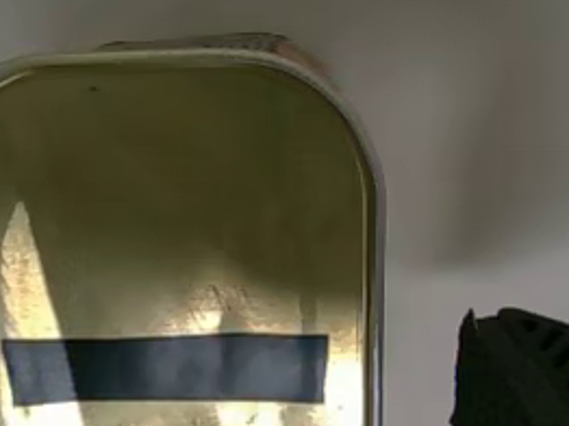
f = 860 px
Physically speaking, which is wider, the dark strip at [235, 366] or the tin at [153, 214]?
The tin
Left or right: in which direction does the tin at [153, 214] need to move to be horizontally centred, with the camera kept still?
Right
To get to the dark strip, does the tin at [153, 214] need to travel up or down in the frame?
Down
